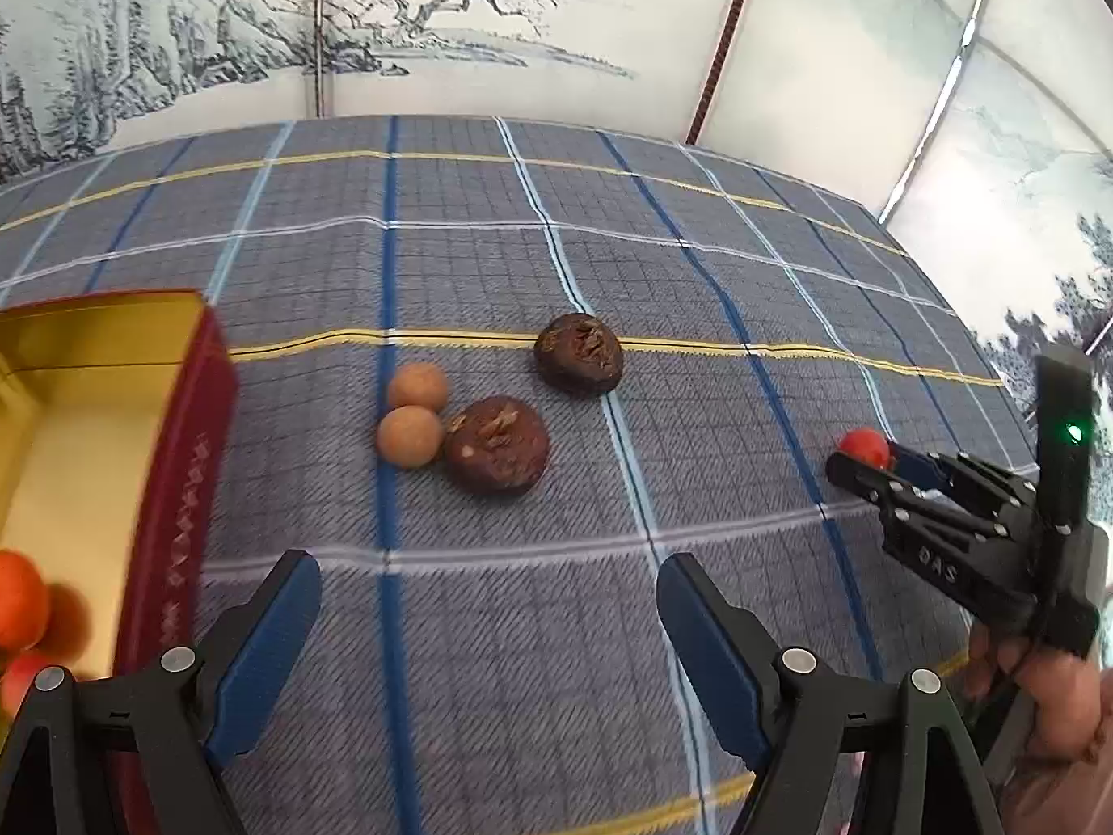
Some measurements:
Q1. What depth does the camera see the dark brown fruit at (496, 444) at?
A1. 18.4 cm

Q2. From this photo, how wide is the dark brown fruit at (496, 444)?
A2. 4.0 cm

